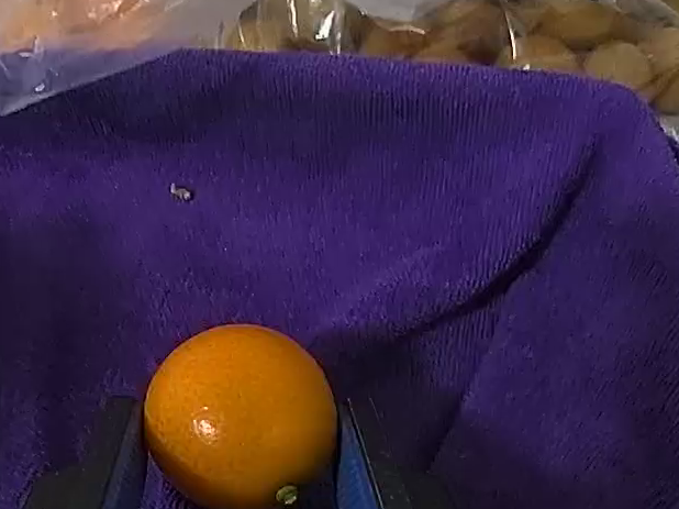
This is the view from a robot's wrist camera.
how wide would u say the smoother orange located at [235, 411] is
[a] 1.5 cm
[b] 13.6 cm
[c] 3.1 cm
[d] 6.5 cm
[c] 3.1 cm
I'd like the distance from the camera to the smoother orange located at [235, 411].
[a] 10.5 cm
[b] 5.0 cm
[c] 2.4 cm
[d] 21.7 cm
[a] 10.5 cm
